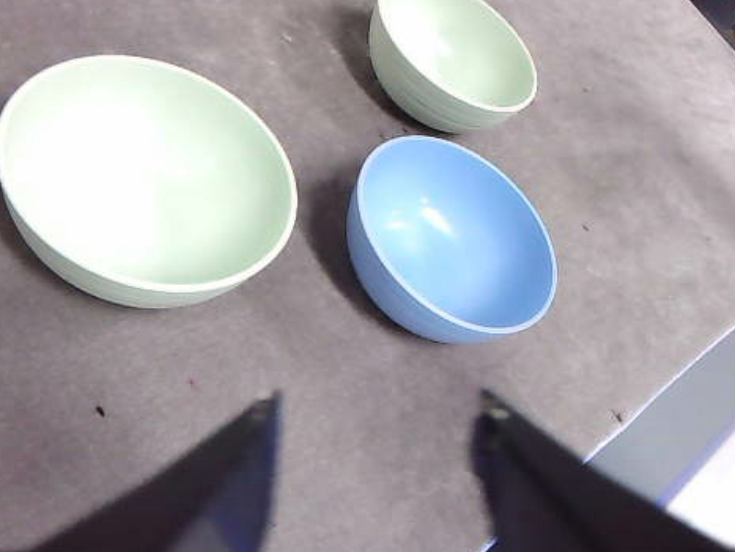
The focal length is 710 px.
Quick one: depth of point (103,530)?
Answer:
It's roughly 0.084 meters from the lens.
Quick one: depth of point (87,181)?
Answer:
It's roughly 0.369 meters from the lens.
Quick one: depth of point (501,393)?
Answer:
It's roughly 0.440 meters from the lens.
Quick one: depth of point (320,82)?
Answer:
It's roughly 0.516 meters from the lens.
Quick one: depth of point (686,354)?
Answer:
It's roughly 0.544 meters from the lens.
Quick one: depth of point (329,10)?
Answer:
It's roughly 0.568 meters from the lens.
